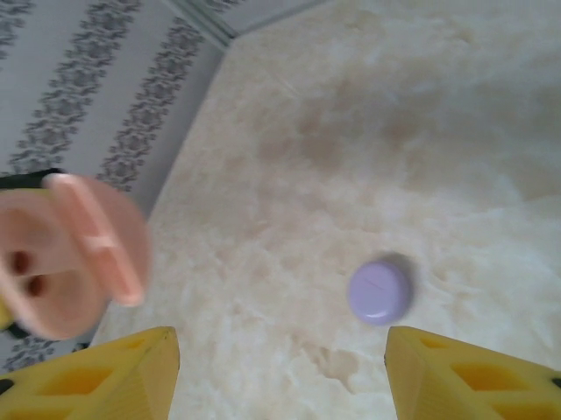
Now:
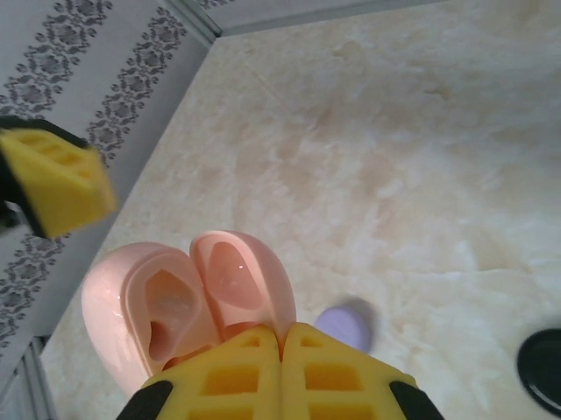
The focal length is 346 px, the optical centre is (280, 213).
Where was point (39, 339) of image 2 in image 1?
[82, 345]
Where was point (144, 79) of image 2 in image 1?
[166, 86]
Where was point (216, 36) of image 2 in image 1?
[231, 38]
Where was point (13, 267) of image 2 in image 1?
hidden
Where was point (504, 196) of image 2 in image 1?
[545, 121]
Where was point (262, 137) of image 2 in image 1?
[282, 119]
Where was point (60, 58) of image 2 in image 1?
[89, 71]
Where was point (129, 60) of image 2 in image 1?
[151, 69]
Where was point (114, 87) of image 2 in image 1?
[138, 95]
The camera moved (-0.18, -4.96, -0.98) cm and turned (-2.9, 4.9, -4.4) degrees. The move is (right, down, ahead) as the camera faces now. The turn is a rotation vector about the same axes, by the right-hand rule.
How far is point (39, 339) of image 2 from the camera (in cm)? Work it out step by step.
Match in image 1: (82, 345)
Lens distortion: small
Corrected for the turn = (82, 345) rotated by (2.9, -4.9, 4.4) degrees = (35, 315)
Shift in y = 315 − 339 = -24 px
Pixels from centre = 315 − 213 = 102 px
Depth = (focal length × move down − pixels from centre × move ahead) / shift = (346 × (-4.96) − 102 × (-0.98)) / (-24) = (-1716.16 − (-99.96)) / (-24) = -1616.2 / (-24) = 67.3 cm
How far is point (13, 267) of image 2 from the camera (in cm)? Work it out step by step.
Match in image 1: hidden, so can't triangulate
Depth by eye ≈ 63.2 cm
